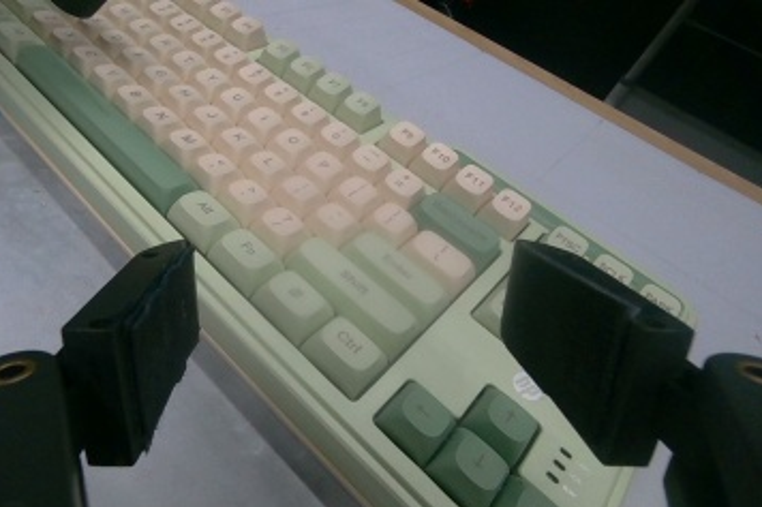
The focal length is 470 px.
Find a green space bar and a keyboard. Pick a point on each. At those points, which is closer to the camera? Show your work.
Green space bar: at (155, 176), depth ~ 17.3 cm
Keyboard: at (219, 142), depth ~ 19.6 cm
Compare the depths: 17.3 < 19.6
Closer: green space bar
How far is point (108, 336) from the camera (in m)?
0.065
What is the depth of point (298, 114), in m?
0.214
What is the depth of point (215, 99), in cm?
21.9
